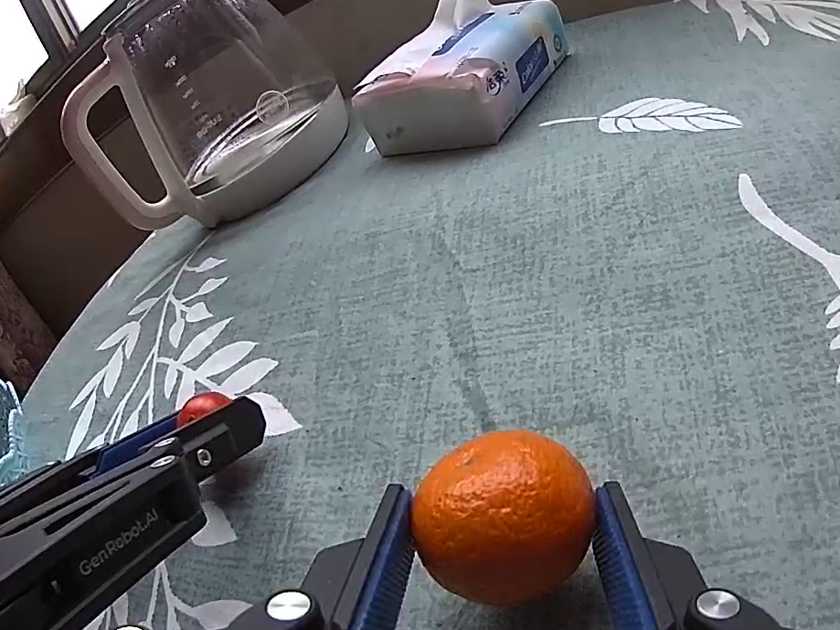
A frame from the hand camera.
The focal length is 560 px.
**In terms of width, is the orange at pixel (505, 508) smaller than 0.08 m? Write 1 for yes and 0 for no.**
1

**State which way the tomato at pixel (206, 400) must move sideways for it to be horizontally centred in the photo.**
right

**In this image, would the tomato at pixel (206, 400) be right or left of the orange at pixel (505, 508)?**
left

